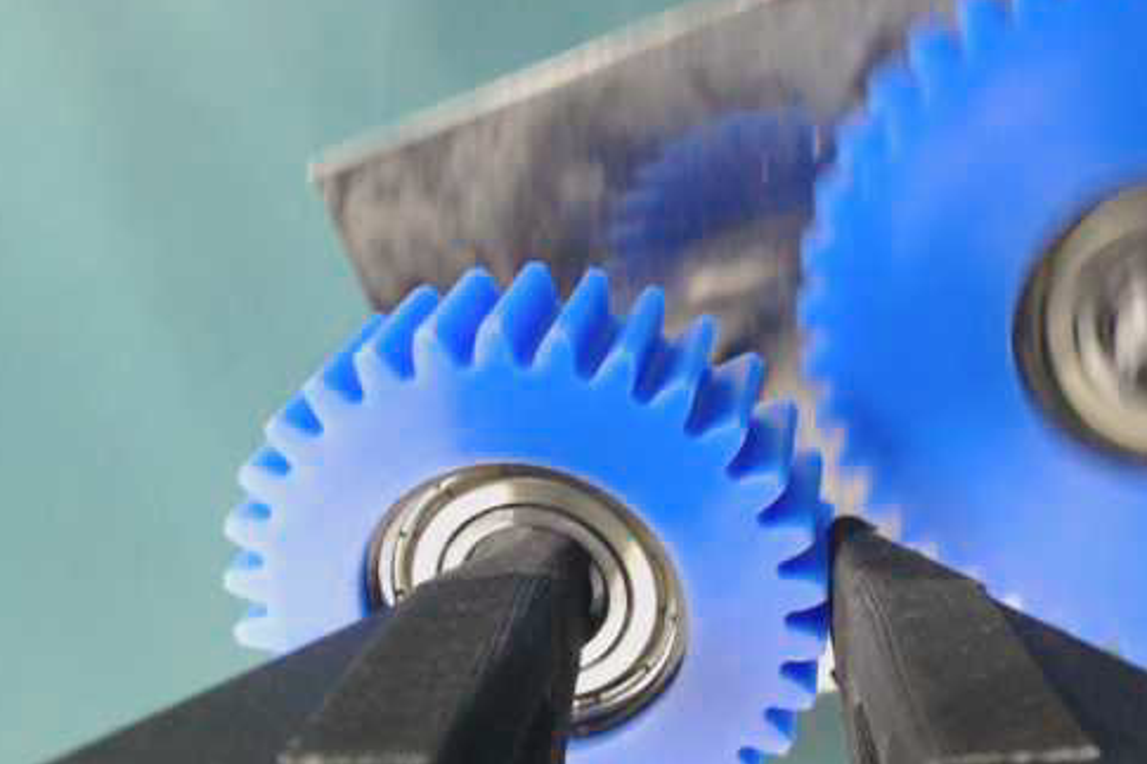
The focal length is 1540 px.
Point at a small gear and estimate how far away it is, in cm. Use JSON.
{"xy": [481, 410], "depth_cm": 15.7}
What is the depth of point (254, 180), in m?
0.252
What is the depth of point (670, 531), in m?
0.159
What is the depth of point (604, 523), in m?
0.161
